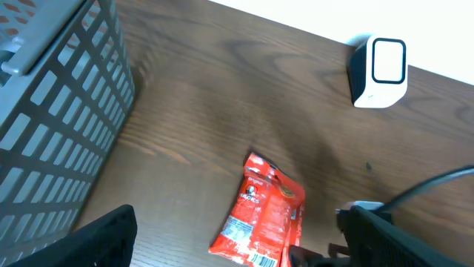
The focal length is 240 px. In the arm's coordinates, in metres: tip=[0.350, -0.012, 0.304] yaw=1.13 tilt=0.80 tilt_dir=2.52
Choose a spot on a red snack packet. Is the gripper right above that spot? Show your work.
Red snack packet: at (259, 233)
Going straight down, the gripper lands at: (202, 216)
Gap right in the image: about 0.086 m
Gap up in the image: about -0.025 m
Image right, in the arm's axes = (cos(yaw), sin(yaw)) = (cos(1.13), sin(1.13)) = (0.427, 0.904)
Image up, in the arm's axes = (-sin(yaw), cos(yaw)) = (-0.904, 0.427)
Move = gap right * image right + gap up * image up = 0.086 * (0.427, 0.904) + (-0.025) * (-0.904, 0.427) = (0.059, 0.067) m
New position = tip + move = (0.350, -0.012) + (0.059, 0.067) = (0.409, 0.055) m
Length of the move = sqrt(0.059^2 + 0.067^2) = 0.089 m
Lined up (within 0.02 m)? 0.089 >= 0.02, so no
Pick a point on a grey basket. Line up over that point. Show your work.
Grey basket: at (68, 89)
Going straight down, the gripper lands at: (202, 216)
Gap right in the image: about -0.130 m
Gap up in the image: about 0.103 m
Image right, in the arm's axes = (cos(yaw), sin(yaw)) = (cos(1.13), sin(1.13)) = (0.427, 0.904)
Image up, in the arm's axes = (-sin(yaw), cos(yaw)) = (-0.904, 0.427)
Move = gap right * image right + gap up * image up = -0.130 * (0.427, 0.904) + 0.103 * (-0.904, 0.427) = (-0.149, -0.074) m
New position = tip + move = (0.350, -0.012) + (-0.149, -0.074) = (0.201, -0.086) m
Length of the move = sqrt((-0.149)^2 + (-0.074)^2) = 0.166 m
Lined up already (within 0.02 m)? 0.166 >= 0.02, so no
